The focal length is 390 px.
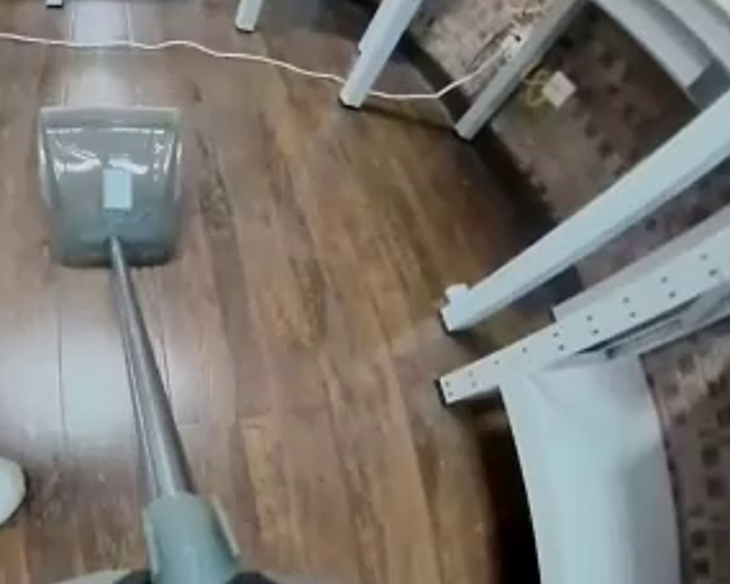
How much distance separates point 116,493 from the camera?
0.392 meters

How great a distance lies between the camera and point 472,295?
84.7cm

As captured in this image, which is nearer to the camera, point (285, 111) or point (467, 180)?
point (285, 111)

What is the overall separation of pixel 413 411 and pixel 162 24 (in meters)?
1.305

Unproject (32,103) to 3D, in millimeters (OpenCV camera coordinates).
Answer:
(-678, -481, 639)

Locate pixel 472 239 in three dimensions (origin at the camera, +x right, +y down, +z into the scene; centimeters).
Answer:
(29.7, -14.5, 115.6)

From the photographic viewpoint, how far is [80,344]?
46.1 centimetres

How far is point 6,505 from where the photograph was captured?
0.915ft

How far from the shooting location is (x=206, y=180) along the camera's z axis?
2.481 ft

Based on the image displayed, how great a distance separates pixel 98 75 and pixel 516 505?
1.385 metres

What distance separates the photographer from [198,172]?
75.8 centimetres

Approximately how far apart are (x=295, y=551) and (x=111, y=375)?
393 millimetres

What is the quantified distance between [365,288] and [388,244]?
0.523 feet

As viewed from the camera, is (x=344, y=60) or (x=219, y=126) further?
(x=344, y=60)

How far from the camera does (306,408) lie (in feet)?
2.036

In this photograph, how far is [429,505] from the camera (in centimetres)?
67.0

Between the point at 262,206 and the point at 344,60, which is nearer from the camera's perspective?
the point at 262,206

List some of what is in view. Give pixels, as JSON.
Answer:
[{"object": "pan", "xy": [116, 188]}]
